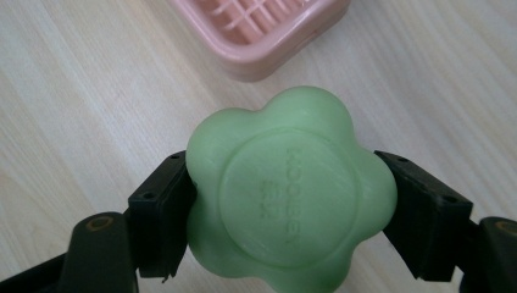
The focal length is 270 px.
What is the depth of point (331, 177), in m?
0.067
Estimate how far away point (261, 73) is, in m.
0.137
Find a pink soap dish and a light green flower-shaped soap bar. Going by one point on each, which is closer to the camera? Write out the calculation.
Pink soap dish: at (254, 32), depth ≈ 13.5 cm
Light green flower-shaped soap bar: at (296, 191), depth ≈ 6.8 cm
Comparison: 6.8 < 13.5
Answer: light green flower-shaped soap bar
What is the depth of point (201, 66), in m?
0.149
